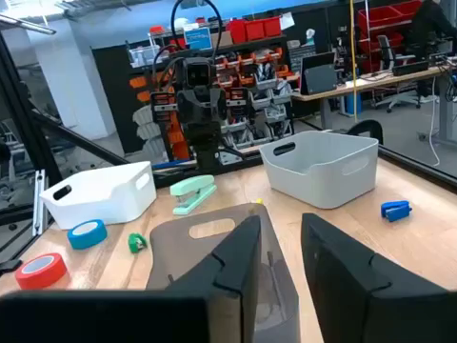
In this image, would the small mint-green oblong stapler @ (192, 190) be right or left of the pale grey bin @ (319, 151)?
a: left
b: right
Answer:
a
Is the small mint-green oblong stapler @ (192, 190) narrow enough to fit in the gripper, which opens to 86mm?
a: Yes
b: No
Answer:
a
